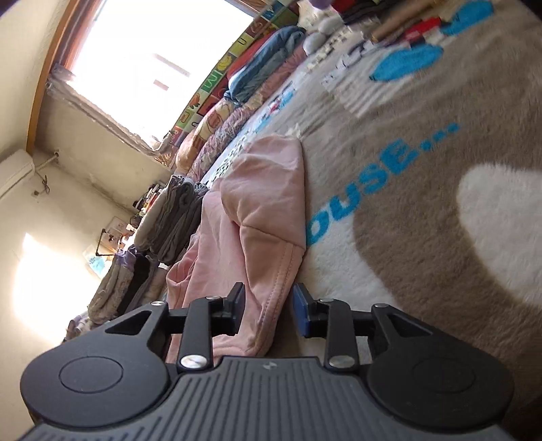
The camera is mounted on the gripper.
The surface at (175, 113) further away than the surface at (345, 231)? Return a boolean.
True
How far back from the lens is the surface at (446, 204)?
10.5 centimeters
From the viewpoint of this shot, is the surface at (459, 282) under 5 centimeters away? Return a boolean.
False
